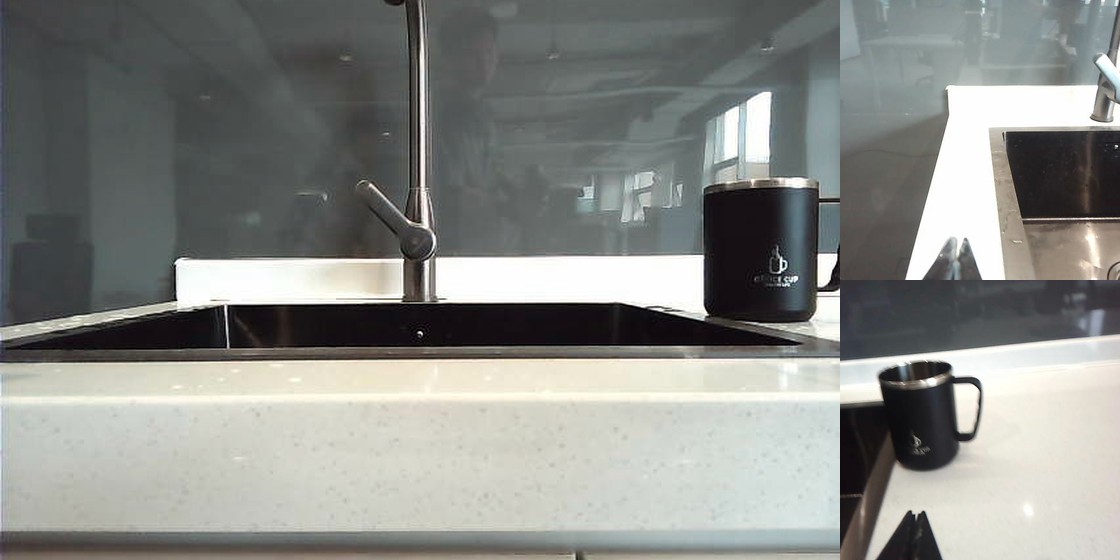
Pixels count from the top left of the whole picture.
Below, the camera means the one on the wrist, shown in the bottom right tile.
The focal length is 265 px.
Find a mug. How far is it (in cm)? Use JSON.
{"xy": [920, 415], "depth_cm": 27.3}
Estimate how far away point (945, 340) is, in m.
0.583
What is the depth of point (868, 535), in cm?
23.2
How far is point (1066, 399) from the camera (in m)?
0.450
